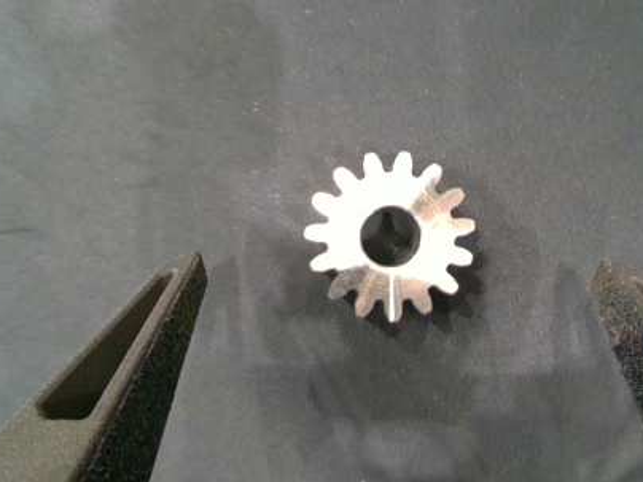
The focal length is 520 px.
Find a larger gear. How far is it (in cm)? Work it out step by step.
Position in the image: (393, 191)
Edges: (367, 153), (407, 297)
Span in pixels = √((407 − 367)² + (297 − 153)²) = 149 px
Real span ≈ 3.8 cm
Depth = focal length × real span ÷ span in pixels = 520 × 3.8 ÷ 149 = 13.3 cm
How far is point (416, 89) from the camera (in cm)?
15.3
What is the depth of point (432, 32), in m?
0.152
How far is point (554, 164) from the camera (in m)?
0.155
